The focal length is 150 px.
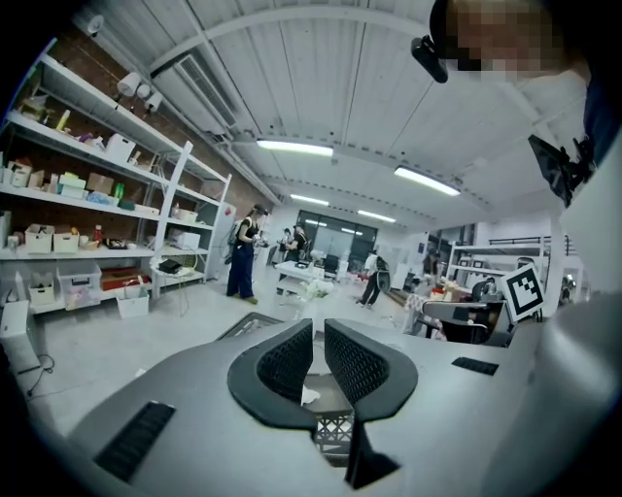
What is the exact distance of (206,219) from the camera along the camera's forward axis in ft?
7.40

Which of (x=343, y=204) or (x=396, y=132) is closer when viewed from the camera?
(x=396, y=132)

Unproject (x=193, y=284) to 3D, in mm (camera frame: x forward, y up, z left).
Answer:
(2008, -624, 2044)

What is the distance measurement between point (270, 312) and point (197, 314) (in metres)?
1.01

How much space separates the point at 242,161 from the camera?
2706mm

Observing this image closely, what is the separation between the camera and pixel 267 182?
4205 millimetres

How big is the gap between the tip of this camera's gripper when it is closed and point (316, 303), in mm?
598

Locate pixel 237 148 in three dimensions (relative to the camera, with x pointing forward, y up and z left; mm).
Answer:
(2777, 2304, 1813)

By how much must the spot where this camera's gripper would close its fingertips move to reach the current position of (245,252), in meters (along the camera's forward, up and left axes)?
(1.974, -0.025, 1.072)

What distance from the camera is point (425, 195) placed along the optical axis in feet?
9.34

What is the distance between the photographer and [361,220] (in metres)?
4.92

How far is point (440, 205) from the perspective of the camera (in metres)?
2.94

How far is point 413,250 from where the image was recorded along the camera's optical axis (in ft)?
16.21

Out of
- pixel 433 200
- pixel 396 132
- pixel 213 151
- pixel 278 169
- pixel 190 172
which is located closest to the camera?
pixel 396 132

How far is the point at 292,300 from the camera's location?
2737 mm

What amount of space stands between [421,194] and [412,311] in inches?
101.02

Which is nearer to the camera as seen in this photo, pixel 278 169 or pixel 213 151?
pixel 213 151

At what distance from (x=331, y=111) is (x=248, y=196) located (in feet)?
10.91

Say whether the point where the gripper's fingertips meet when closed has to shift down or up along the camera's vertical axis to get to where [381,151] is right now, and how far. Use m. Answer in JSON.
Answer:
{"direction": "up", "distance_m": 1.641}

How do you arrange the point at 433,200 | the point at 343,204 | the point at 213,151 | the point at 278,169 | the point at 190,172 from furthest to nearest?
the point at 343,204 > the point at 278,169 > the point at 433,200 > the point at 213,151 > the point at 190,172

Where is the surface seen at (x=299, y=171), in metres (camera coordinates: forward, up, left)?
(3.490, 1.950, 0.421)

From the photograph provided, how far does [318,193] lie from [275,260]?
2.88 metres

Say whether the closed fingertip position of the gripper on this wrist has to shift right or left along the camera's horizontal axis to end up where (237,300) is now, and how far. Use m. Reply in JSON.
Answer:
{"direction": "left", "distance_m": 1.252}

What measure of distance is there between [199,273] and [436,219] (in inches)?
244.28

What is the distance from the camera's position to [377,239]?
5.05m

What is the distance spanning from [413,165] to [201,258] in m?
4.07

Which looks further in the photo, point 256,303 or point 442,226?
point 442,226
